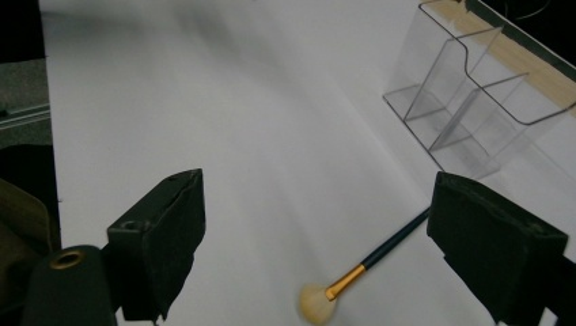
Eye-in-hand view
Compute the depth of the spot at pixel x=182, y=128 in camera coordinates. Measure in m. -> 0.287 m
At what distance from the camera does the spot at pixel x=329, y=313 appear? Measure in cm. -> 20.1 cm
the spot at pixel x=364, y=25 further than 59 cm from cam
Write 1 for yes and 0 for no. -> 0
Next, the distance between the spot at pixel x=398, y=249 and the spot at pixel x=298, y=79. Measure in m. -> 0.204 m
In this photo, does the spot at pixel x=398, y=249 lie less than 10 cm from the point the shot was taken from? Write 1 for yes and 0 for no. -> 0
